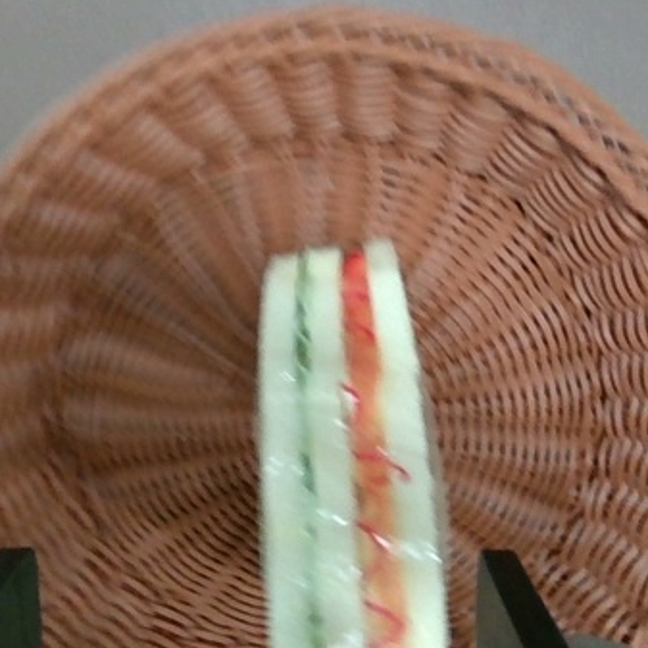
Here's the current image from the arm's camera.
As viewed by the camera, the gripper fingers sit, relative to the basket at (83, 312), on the right.
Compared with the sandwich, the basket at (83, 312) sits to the left in the photo.
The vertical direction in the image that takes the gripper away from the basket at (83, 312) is down.
